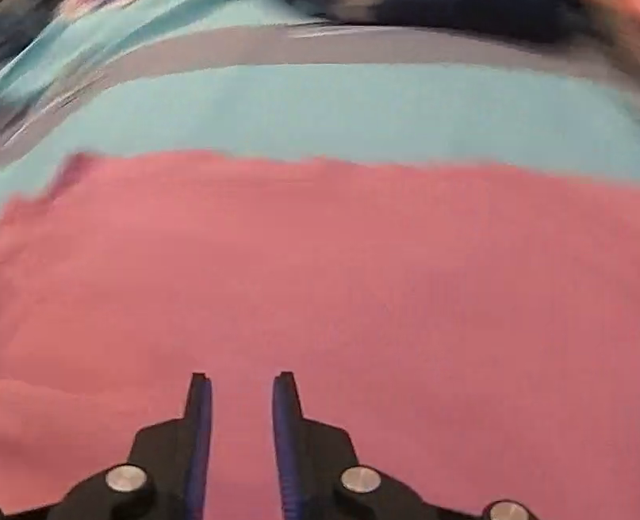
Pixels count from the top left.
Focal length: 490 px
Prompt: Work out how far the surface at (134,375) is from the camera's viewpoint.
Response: 9in

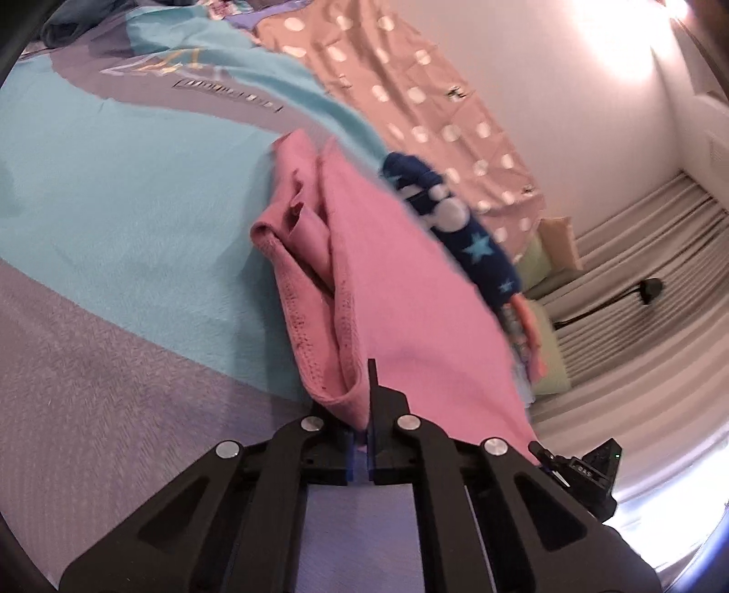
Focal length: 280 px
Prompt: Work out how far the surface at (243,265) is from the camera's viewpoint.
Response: 5in

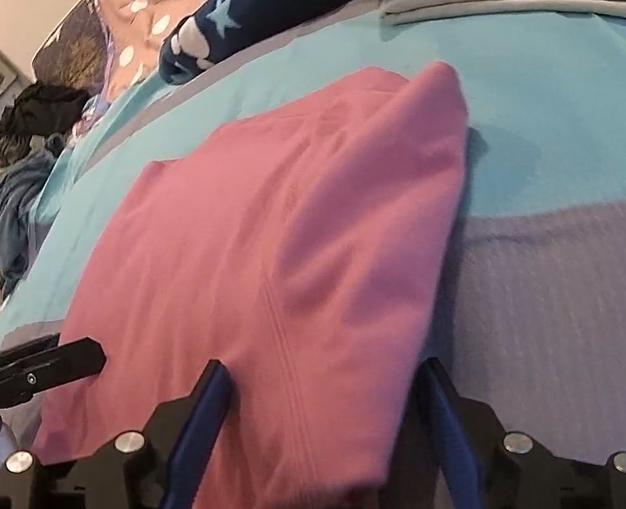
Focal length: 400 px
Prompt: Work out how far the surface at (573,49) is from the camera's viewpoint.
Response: 7in

